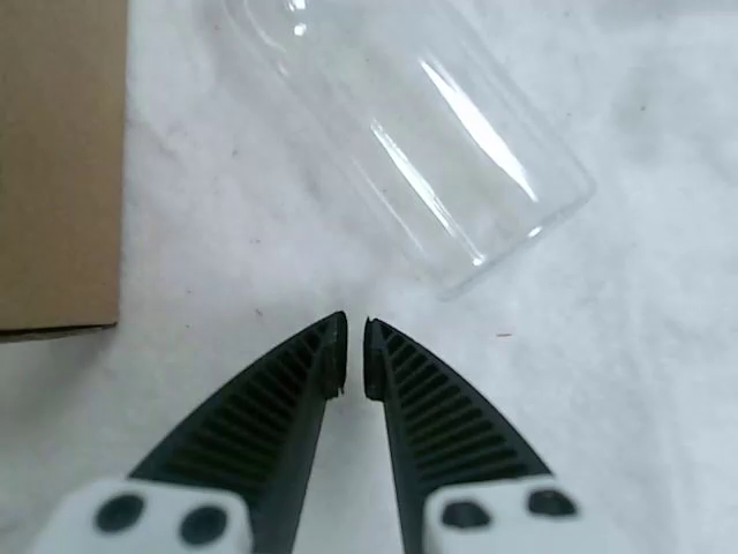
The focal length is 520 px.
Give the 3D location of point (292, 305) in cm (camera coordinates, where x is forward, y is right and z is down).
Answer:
(16.6, -2.3, 1.0)

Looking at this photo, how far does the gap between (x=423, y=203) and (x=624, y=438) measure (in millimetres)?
92

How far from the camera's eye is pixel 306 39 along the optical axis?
0.164 metres

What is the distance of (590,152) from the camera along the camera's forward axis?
157 mm

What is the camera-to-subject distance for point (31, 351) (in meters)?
0.170

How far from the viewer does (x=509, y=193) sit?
0.159 meters

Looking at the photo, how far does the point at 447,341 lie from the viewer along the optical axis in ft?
0.526

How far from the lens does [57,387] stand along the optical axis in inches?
6.67

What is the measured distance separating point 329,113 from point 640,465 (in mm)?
142

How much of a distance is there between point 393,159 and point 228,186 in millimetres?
54

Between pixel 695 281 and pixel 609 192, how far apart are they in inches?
1.44

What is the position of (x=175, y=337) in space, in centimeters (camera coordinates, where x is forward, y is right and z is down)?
(16.8, -6.0, 2.0)

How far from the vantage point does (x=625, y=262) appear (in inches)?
6.20

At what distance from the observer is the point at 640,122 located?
6.14 inches

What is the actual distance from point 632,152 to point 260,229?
0.379ft

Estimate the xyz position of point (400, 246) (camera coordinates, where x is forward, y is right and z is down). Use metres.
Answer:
(0.161, 0.011, -0.009)

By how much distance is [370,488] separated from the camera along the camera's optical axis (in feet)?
0.531

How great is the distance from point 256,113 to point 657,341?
0.141m
